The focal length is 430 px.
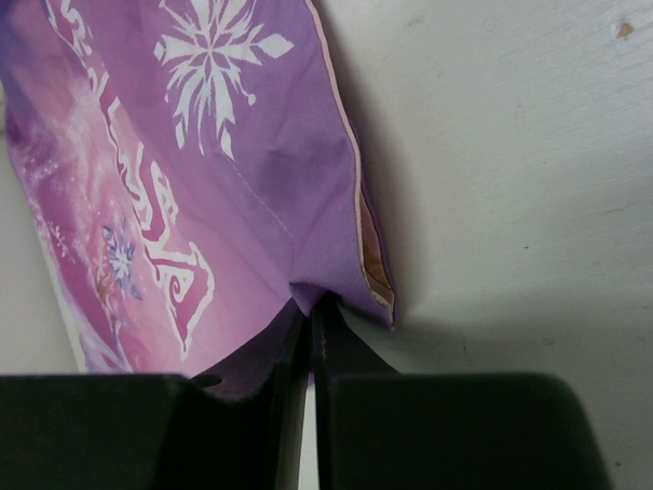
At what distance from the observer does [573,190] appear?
77 mm

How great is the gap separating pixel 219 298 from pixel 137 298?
0.369 ft

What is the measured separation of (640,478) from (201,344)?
190 mm

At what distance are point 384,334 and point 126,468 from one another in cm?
9.7

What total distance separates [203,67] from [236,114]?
0.026 metres

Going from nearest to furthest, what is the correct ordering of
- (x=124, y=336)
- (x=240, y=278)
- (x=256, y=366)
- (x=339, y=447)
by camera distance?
(x=339, y=447) < (x=256, y=366) < (x=240, y=278) < (x=124, y=336)

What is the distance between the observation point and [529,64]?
0.079 meters

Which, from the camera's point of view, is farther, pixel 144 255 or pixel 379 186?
pixel 144 255

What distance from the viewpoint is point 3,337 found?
67.1 cm

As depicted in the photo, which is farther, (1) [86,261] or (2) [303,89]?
(1) [86,261]

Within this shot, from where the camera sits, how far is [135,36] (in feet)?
0.609

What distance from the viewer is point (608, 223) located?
2.92 inches

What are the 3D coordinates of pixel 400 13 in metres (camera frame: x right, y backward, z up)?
(0.017, -0.096, 0.052)

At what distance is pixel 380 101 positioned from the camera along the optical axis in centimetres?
10.4

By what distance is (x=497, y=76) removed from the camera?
83 mm

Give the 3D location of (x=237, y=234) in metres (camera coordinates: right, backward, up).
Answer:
(-0.035, -0.168, 0.004)

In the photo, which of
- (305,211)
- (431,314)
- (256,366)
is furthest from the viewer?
(305,211)

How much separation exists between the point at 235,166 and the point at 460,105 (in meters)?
0.089

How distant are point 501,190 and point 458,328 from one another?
0.036 m

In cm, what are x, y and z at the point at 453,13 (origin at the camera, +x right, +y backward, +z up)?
(2.6, -8.7, 4.8)

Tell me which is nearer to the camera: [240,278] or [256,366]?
[256,366]

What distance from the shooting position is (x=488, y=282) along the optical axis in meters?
0.093

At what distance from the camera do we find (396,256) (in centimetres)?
11.0
